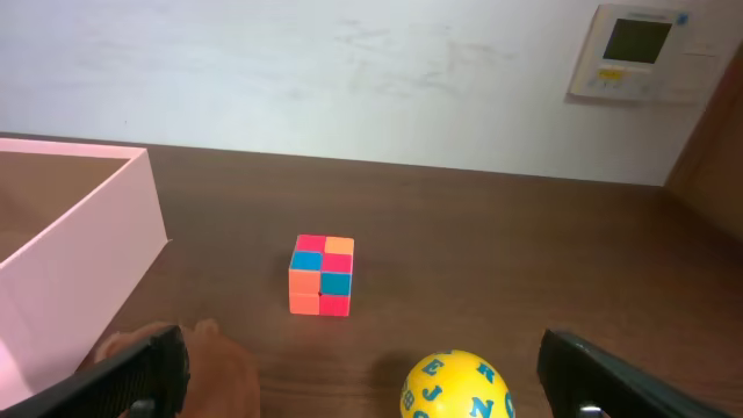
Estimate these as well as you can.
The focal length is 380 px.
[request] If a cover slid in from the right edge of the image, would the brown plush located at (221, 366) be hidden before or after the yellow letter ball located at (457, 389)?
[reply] after
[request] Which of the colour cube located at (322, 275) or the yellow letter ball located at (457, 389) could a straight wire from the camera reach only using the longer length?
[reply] the colour cube
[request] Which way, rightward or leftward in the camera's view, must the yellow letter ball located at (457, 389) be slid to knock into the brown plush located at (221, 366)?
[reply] leftward
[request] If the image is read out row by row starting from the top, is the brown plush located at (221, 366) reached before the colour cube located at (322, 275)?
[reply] no
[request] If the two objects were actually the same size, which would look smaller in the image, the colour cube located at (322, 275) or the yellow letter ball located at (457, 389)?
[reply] the colour cube
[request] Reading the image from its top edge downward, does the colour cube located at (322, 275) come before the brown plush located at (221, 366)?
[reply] yes
